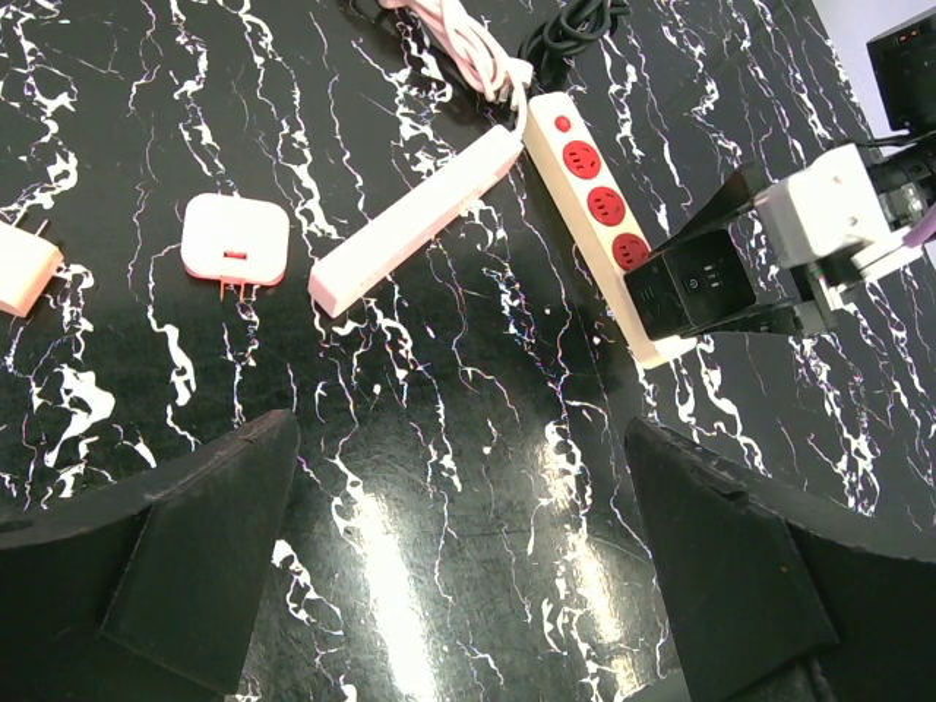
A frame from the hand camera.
Q1. Moving leftward in the image from the pink power strip at column 372, row 255, is the gripper heading away from or toward the plug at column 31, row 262?
A1. toward

Q2. If the pink power strip at column 372, row 255 were mistakenly moved to exactly where the plug is, would it shift to the left or right?
A2. left

